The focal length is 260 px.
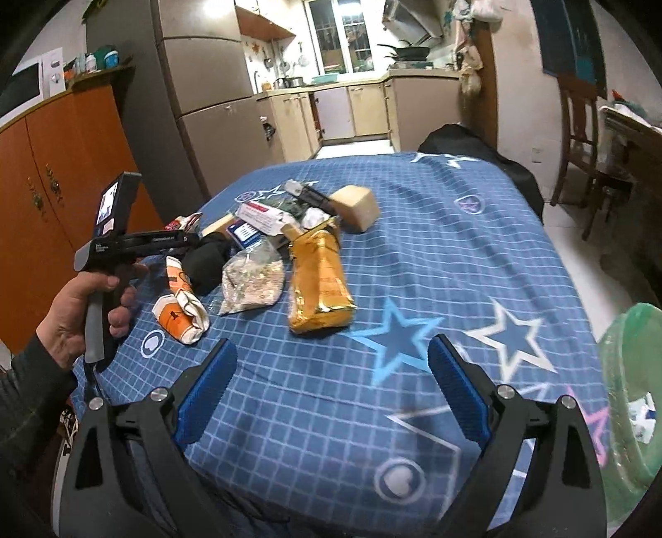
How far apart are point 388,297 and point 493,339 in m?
0.091

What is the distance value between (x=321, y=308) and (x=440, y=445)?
0.388ft

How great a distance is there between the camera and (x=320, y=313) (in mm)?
172

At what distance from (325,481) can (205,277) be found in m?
0.218

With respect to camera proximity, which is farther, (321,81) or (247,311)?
(321,81)

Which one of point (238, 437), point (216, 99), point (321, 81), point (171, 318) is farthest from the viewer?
point (321, 81)

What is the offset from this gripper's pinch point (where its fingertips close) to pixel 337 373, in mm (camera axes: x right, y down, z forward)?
(2, 30, 31)

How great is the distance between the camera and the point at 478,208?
0.273 metres

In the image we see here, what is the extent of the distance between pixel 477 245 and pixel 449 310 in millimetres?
92

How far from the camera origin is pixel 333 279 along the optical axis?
0.187 m

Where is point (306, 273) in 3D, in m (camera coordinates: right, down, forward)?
(-0.021, 0.000, 0.205)

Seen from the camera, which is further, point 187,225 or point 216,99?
point 216,99

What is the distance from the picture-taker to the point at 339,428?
5.19 inches

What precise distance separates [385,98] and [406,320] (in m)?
2.823

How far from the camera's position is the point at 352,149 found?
2.517 m

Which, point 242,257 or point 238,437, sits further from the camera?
point 242,257

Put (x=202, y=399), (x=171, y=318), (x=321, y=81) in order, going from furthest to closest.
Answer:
(x=321, y=81), (x=171, y=318), (x=202, y=399)

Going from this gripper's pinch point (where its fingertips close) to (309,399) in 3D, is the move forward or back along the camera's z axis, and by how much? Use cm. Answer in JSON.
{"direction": "forward", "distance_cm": 2.0}

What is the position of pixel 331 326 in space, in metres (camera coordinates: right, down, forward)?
(-0.002, 0.040, 0.190)

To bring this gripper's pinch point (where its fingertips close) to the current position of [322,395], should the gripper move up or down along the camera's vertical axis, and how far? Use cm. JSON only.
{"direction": "down", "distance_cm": 4.2}

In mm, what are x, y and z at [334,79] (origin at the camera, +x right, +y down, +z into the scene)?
(10, -2391, 2455)

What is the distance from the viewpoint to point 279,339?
0.625 ft

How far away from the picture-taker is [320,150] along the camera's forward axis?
2705mm

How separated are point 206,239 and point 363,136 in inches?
118.48

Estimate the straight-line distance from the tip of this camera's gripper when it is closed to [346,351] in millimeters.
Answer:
47

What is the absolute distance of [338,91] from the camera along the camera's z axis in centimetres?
239.0

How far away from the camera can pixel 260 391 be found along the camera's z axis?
15.8cm
